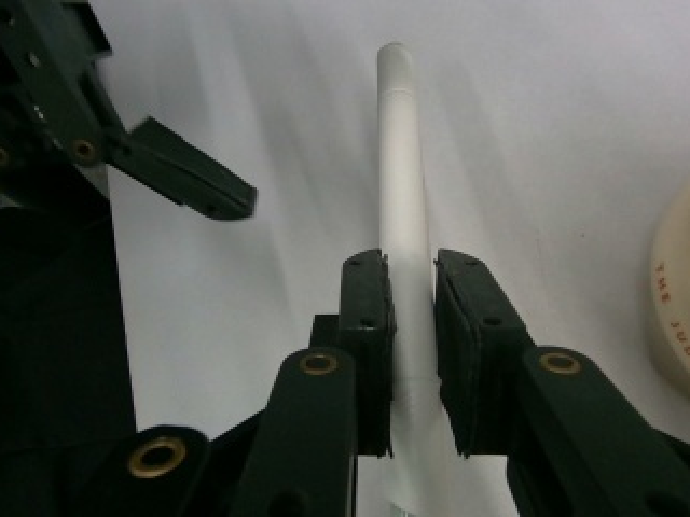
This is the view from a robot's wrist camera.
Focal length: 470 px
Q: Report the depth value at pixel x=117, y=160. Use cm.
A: 13.7 cm
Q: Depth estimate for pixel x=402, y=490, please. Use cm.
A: 7.6 cm
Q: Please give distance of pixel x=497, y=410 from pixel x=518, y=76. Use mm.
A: 163 mm
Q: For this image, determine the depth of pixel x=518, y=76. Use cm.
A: 19.2 cm
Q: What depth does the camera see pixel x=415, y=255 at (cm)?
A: 9.8 cm
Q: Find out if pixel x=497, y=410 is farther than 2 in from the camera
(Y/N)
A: Y
